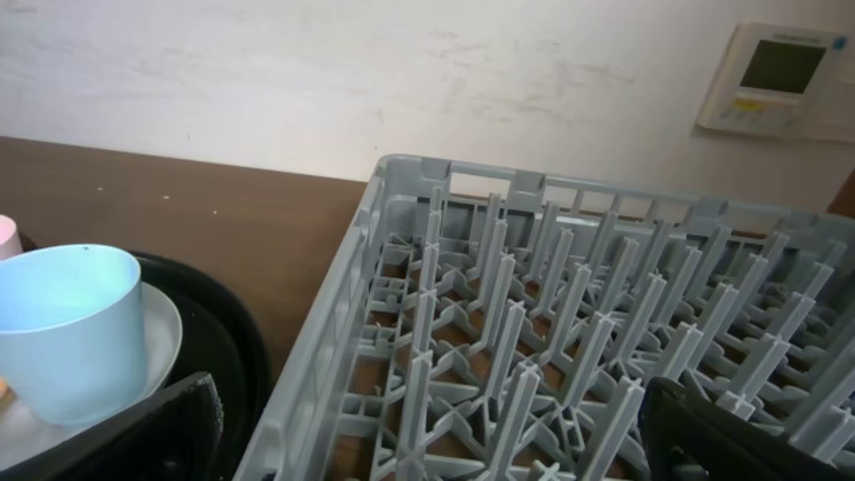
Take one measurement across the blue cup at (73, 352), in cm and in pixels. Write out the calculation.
Real size ≈ 10.0 cm
Edges: (73, 245), (73, 424)
Size in pixels = 424 − 245 = 179 px
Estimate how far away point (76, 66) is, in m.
0.56
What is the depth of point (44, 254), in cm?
24.4
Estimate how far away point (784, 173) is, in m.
0.59
